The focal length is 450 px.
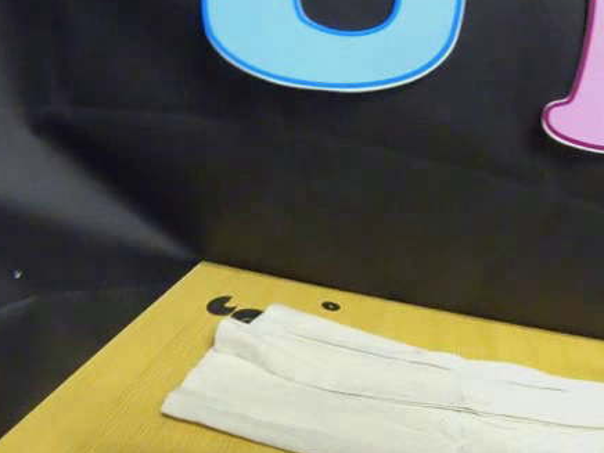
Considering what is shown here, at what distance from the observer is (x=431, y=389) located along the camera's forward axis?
0.460m

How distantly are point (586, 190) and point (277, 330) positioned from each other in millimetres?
444

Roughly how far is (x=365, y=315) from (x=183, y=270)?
0.309 metres

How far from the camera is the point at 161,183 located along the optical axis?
0.612 metres

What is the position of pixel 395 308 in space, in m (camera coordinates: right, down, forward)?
(0.141, 0.137, 0.642)

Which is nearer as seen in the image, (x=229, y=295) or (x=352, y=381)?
(x=352, y=381)

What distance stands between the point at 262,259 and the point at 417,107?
34.0cm

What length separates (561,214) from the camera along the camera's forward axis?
484mm

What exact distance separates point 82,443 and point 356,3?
0.573 m

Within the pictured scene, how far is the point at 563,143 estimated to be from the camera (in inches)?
17.17

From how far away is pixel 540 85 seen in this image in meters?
0.415

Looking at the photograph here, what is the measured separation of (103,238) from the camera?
0.652 m

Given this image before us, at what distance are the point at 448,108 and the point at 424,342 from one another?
342 mm

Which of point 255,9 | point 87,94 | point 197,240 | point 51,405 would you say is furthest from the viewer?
point 197,240

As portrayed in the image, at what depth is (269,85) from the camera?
1.628 ft

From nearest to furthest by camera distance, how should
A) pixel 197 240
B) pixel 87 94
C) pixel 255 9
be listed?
pixel 255 9 < pixel 87 94 < pixel 197 240

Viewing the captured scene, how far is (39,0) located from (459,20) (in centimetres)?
55.2

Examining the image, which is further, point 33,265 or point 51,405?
point 33,265

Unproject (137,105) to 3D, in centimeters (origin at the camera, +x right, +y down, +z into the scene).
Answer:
(-21.7, -18.8, 54.7)

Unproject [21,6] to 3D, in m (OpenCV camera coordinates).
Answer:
(-0.402, -0.386, 0.478)

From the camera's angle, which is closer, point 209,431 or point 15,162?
point 209,431

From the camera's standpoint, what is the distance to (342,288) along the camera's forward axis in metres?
0.659

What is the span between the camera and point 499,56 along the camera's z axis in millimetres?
415
